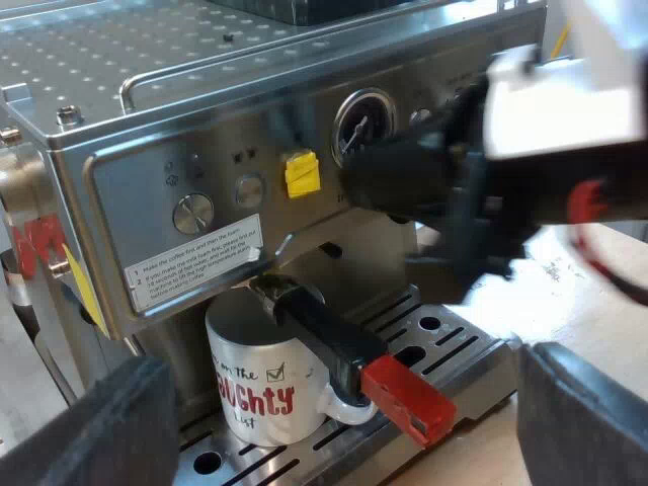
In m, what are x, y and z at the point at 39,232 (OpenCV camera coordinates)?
(-0.151, -0.013, 0.320)

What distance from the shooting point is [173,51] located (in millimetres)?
317

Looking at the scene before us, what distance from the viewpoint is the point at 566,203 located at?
0.26 meters

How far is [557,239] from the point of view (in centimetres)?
74.3

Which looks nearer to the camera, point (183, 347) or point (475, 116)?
point (475, 116)

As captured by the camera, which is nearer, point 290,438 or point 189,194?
point 189,194

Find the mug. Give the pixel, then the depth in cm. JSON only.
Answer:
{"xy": [258, 380], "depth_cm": 39.8}

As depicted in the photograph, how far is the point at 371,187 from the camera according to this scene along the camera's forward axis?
12.31 inches

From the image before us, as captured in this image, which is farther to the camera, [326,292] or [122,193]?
[326,292]

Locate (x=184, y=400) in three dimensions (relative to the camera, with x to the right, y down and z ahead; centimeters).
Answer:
(-11.2, 10.8, 46.7)

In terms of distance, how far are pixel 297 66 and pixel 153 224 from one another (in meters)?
0.10

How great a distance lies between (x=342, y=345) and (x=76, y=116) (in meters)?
0.16

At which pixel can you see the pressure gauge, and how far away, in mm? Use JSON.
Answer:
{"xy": [365, 122], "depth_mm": 322}

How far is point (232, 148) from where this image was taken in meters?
0.27

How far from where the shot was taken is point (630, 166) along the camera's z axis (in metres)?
0.23

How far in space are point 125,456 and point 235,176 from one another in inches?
7.80

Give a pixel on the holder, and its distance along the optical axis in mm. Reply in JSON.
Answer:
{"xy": [273, 289], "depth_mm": 351}

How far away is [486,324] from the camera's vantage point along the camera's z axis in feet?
1.76

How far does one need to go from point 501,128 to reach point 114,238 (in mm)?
164

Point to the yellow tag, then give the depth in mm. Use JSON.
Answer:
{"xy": [302, 172], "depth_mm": 305}

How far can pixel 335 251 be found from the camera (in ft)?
1.36
